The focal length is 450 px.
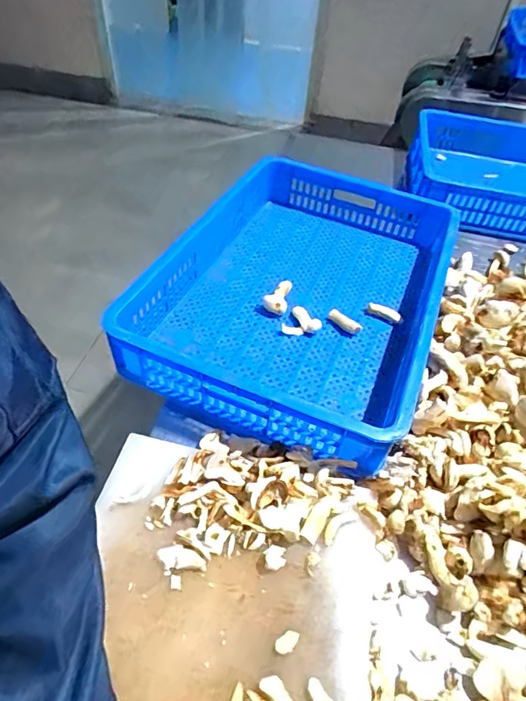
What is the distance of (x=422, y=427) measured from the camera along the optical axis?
0.583 meters

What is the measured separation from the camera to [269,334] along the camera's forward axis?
28.30 inches

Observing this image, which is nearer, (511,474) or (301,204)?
(511,474)

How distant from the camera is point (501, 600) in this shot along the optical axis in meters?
0.457

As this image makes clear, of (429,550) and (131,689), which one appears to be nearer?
(131,689)

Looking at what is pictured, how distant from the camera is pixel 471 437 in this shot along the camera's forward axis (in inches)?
22.59

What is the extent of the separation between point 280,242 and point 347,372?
343 mm

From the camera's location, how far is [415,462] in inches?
21.72

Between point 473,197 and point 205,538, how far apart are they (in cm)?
79.8

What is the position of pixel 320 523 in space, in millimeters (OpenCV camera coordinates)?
(65, 194, 502)

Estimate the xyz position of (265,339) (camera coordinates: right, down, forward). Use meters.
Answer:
(0.004, -0.017, 0.712)

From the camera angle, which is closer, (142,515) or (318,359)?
(142,515)

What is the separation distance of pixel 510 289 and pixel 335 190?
0.388 metres

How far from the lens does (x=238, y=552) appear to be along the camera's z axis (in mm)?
484

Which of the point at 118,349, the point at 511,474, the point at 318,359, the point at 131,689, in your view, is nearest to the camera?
the point at 131,689

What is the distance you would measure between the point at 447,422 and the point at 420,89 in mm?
1045

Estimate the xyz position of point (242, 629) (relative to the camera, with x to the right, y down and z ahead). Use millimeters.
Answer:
(-20, 272, 436)

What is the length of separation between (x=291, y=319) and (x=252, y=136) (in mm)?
2232

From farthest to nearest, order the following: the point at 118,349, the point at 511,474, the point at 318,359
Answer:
the point at 318,359
the point at 118,349
the point at 511,474

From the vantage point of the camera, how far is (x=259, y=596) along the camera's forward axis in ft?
1.498

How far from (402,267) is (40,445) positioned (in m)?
0.709

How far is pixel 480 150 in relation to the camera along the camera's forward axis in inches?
41.50

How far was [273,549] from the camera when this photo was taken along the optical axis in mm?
482
